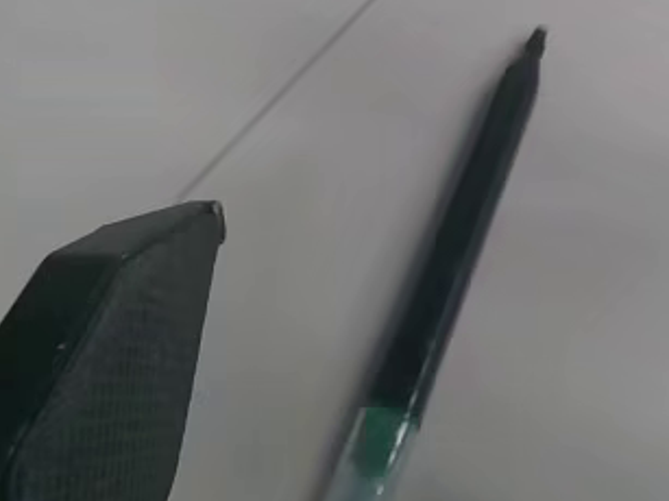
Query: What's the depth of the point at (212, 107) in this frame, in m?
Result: 0.19 m or so.
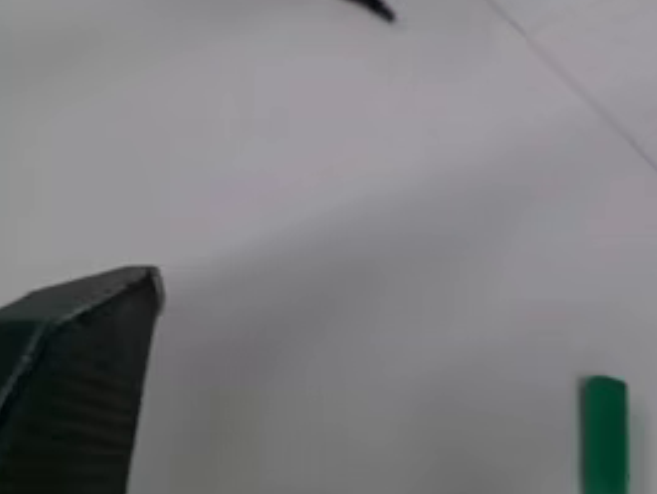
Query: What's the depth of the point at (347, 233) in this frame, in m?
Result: 0.27 m or so.
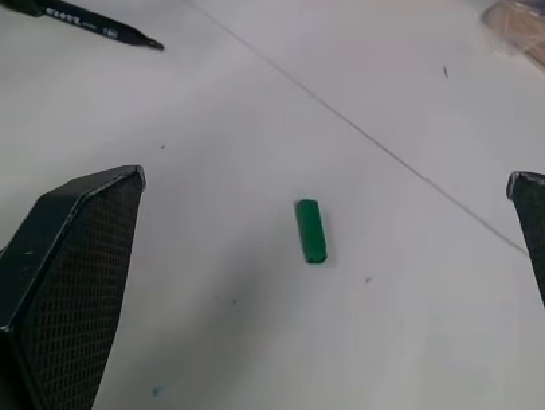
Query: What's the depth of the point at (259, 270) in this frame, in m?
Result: 0.26 m or so.
